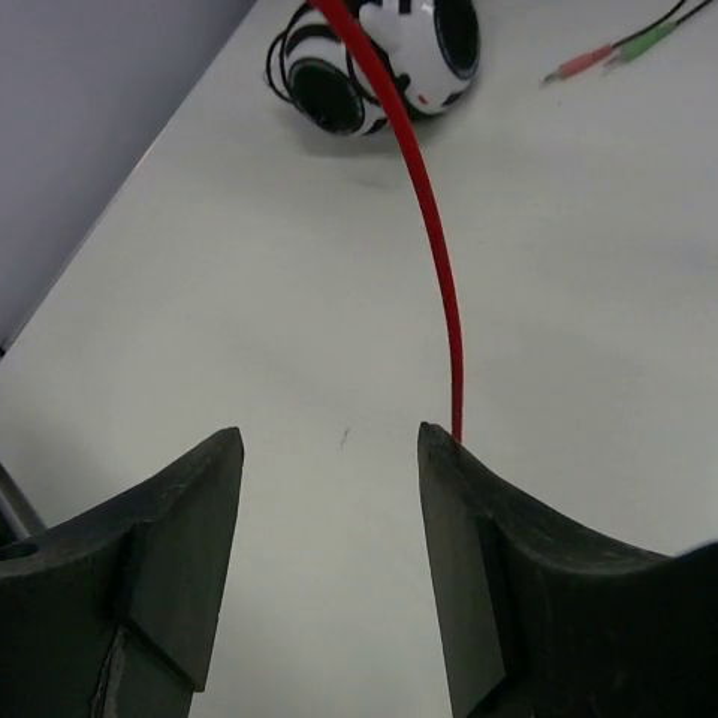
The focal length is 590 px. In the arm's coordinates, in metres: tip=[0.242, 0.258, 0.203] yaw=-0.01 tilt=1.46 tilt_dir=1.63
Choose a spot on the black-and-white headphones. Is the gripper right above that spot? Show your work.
Black-and-white headphones: pixel (425, 41)
Spot straight below the gripper: (521, 577)
Gap right in the picture ≈ 0.014 m (measured in the arm's xy plane; from this camera angle, the point appears left of the landing spot)
Gap up in the picture ≈ 0.311 m
Picture right, in the arm's axes = (cos(yaw), sin(yaw)) = (cos(-0.01), sin(-0.01)) = (1.000, -0.010)
Picture up, in the arm's axes = (-sin(yaw), cos(yaw)) = (0.010, 1.000)
Move = gap right × picture right + gap up × picture up = 0.014 × (1.000, -0.010) + 0.311 × (0.010, 1.000) = (0.017, 0.311) m
Goal = tip + move = (0.242, 0.258) + (0.017, 0.311) = (0.259, 0.569) m
Distance to move = √(0.017² + 0.311²) = 0.311 m
Lined up (within 0.02 m)? 0.311 ≥ 0.02, so no
